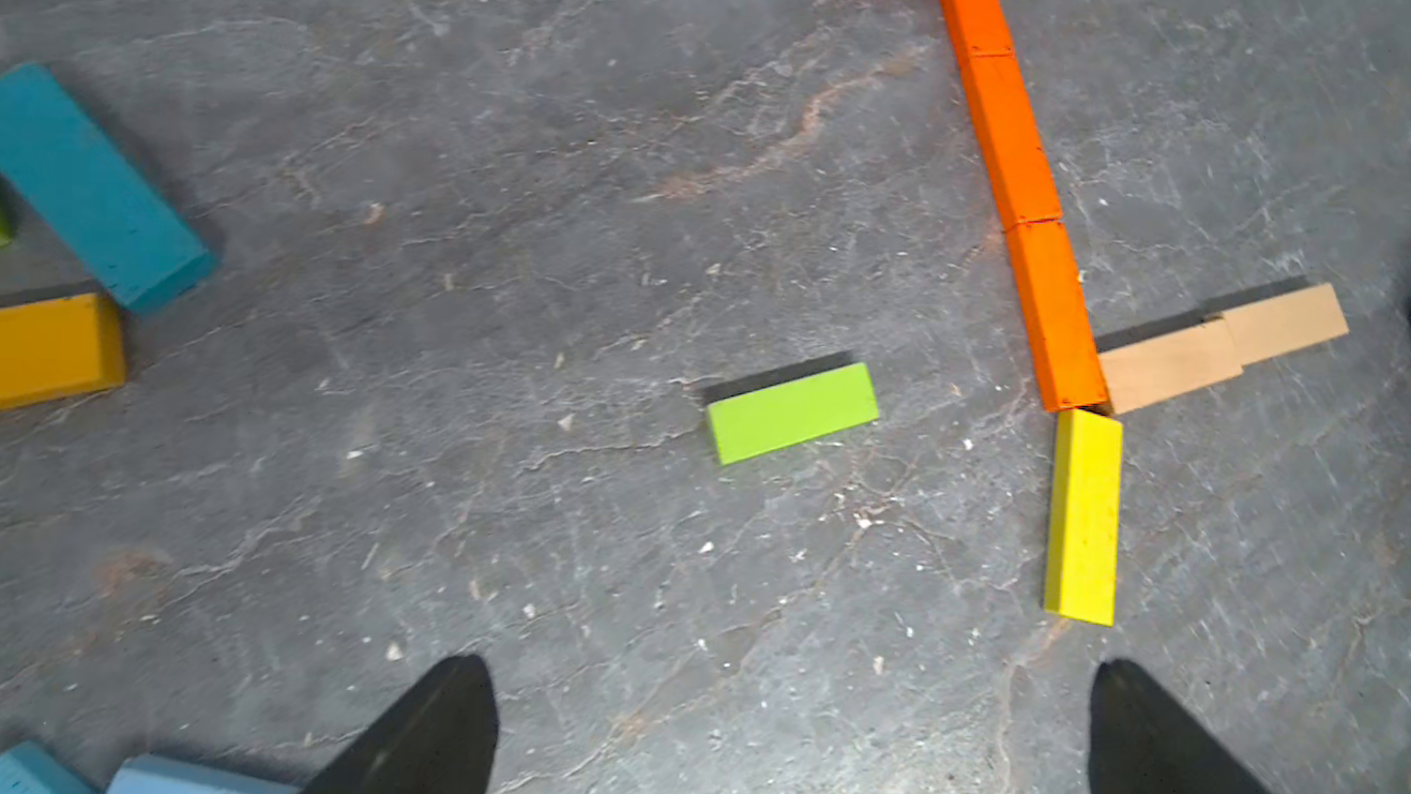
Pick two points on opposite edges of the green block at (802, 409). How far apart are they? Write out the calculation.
Actual size ≈ 7.4 cm
Opposite edges: (714, 435), (873, 389)
Size in the image = √((873 - 714)² + (435 - 389)²) = 166 px
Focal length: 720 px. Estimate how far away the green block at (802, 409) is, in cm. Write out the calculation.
Depth = focal length · actual size / size in the image = 720 · 7.4 / 166 = 32.1 cm
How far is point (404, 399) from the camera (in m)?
0.277
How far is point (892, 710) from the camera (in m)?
0.302
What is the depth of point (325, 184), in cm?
28.8
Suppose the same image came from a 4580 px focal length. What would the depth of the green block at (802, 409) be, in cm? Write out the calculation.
Depth = focal length · actual size / size in the image = 4580 · 7.4 / 166 = 204.2 cm
